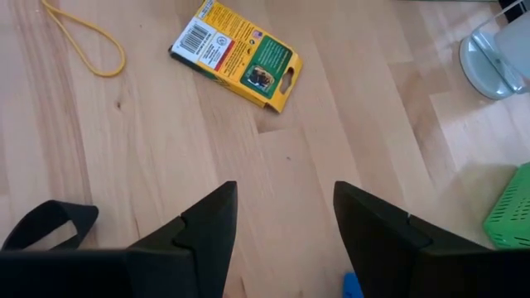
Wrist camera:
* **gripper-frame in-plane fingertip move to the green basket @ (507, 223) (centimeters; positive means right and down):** (+24.7, +11.9)
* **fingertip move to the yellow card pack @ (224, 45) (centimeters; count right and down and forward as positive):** (-4.8, -5.7, +17.2)
